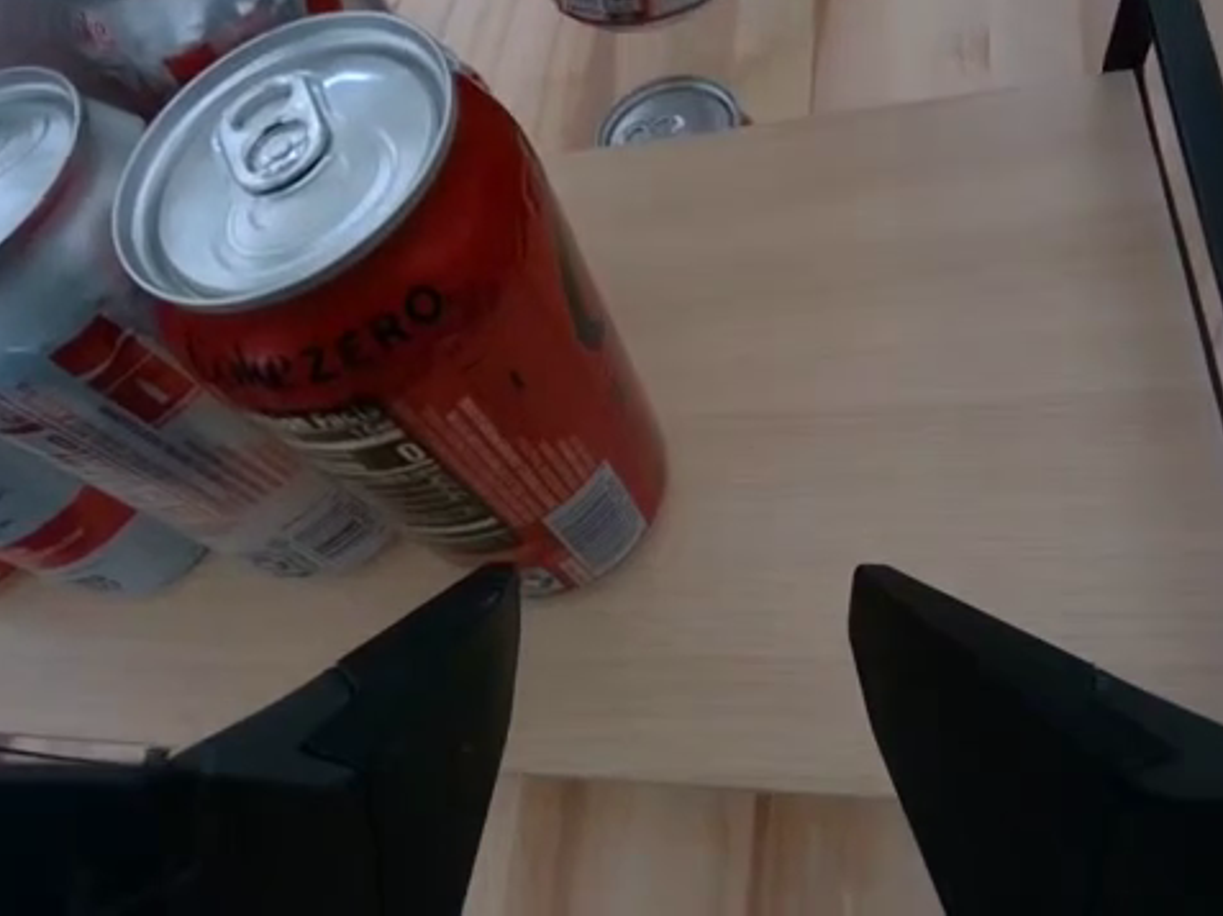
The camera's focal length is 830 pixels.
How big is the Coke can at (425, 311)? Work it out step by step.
Physical size ≈ 12.2 cm
Edge pixels: (190, 87), (648, 525)
Size in the image = √((648 − 190)² + (525 − 87)²) = 634 px
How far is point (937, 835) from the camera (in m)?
0.084
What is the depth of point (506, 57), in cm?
54.0
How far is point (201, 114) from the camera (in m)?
0.126
